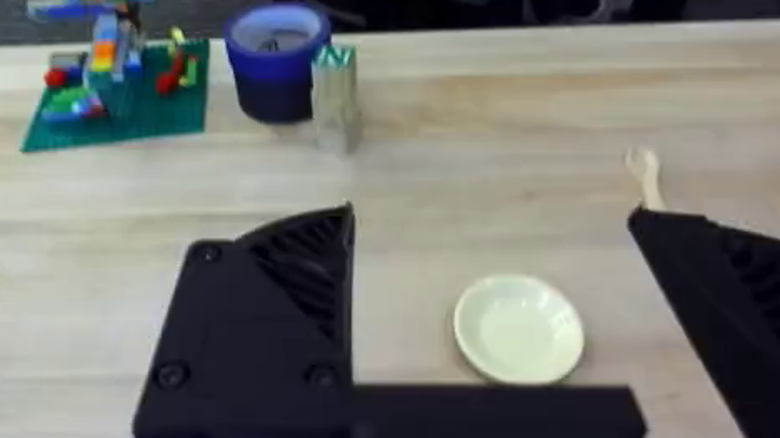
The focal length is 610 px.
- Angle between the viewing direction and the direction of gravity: 43°
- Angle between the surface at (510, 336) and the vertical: 88°
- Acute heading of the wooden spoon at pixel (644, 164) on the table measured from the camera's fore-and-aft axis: 0°
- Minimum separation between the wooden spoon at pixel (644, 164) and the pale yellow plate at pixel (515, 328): 122 mm
